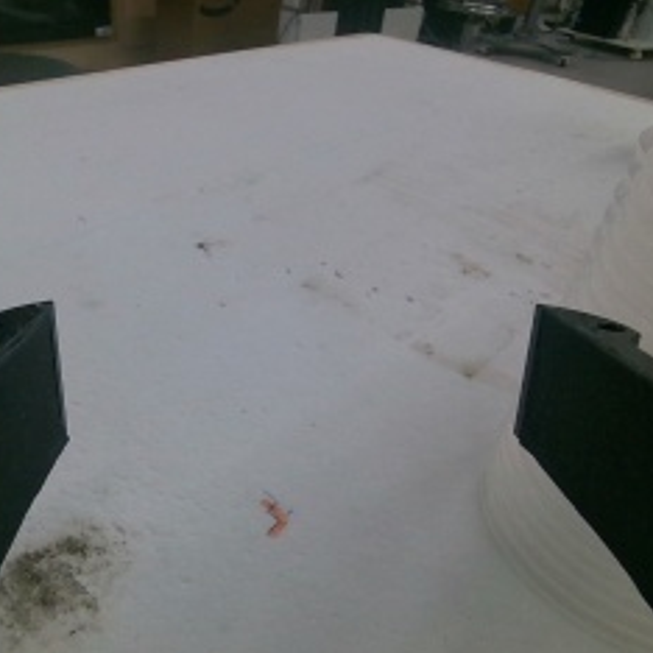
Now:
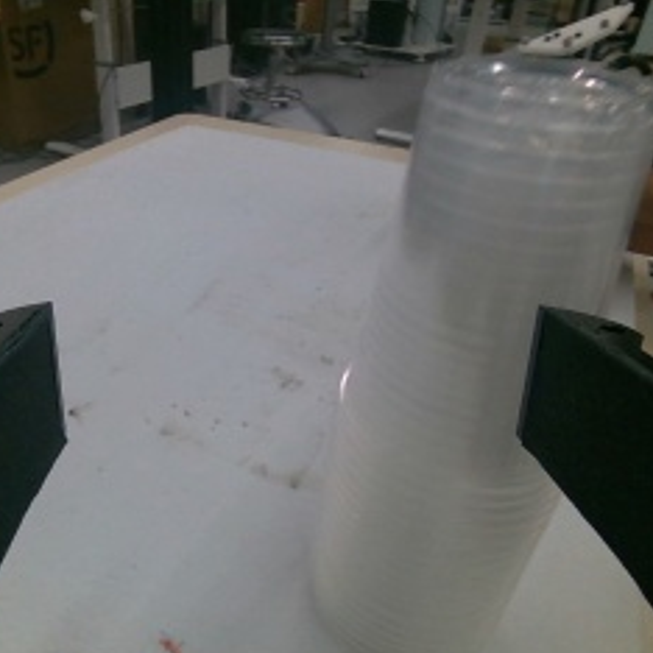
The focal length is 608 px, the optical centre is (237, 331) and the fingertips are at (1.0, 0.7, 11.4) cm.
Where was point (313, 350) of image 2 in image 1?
[507, 246]
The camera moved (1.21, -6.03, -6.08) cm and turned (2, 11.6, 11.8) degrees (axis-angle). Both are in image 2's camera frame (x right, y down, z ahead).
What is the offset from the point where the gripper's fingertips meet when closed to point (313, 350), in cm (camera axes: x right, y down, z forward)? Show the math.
In image 1: (507, 246)
Lens distortion: small
Corrected for the turn = (507, 246) rotated by (-2, -11.6, -11.8) degrees = (351, 234)
Disparity in y = 234 - 350 = -116 px
Pixels from centre = 234 - 331 = -97 px
Depth = (focal length * move down - pixels from centre * move ahead) / disparity = (608 * (-6.03) - (-97) * (-6.08)) / (-116) = (-3666.24 - 589.76) / (-116) = -4256 / (-116) = 36.7 cm
Right of the camera = (x - centre x) * depth / focal length = (313 - 237) * 36.7 / 608 = 4.6 cm
Down from the camera = (y - centre y) * depth / focal length = (350 - 331) * 36.7 / 608 = 1.1 cm
Offset = (right, down, depth) - fingertips = (4.6, 1.1, 36.7) - (1.0, 0.7, 11.4) = (3.6, 0.4, 25.3) cm
Would the fingertips close on that exact spot? no
